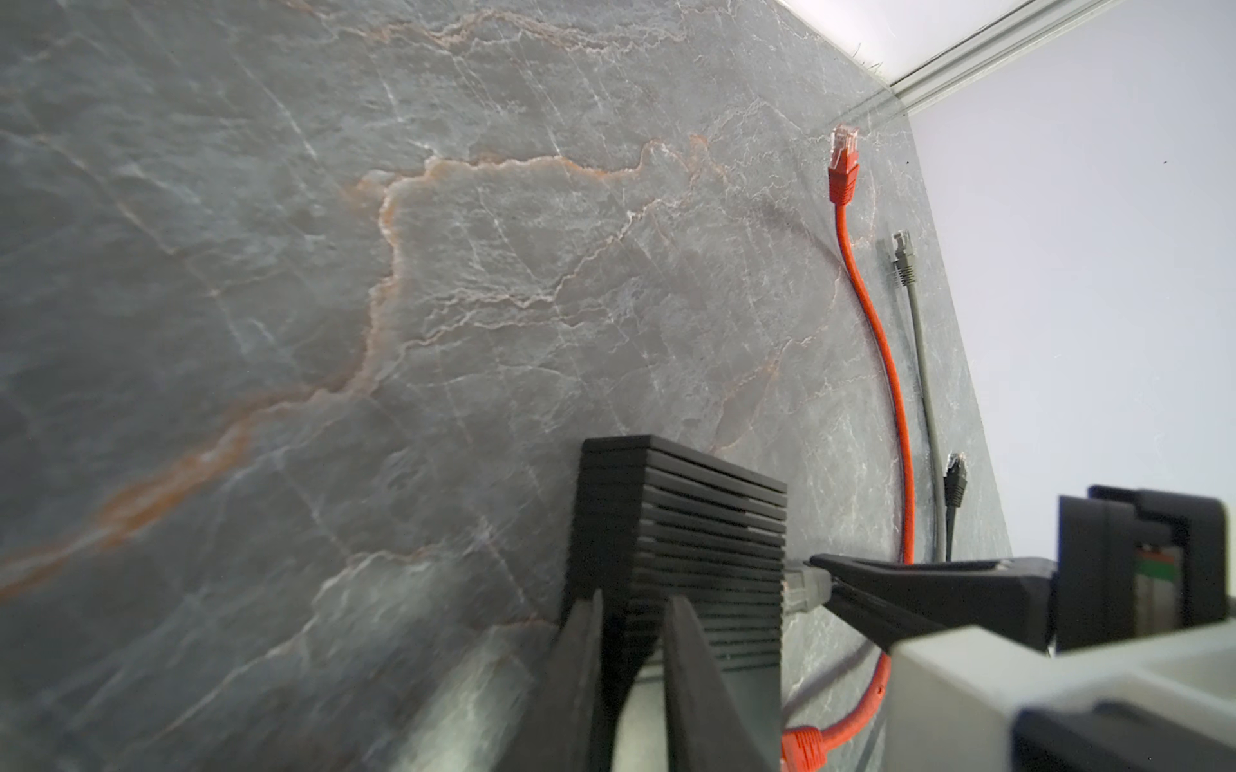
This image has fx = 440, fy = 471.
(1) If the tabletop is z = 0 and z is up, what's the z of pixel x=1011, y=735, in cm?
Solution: 8.6cm.
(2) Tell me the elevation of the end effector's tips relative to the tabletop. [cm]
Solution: 2.6cm.
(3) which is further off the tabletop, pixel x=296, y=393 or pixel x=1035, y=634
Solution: Pixel x=1035, y=634.
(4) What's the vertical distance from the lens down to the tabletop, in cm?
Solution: 10.3cm.
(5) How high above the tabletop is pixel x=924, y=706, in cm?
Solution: 7.4cm.
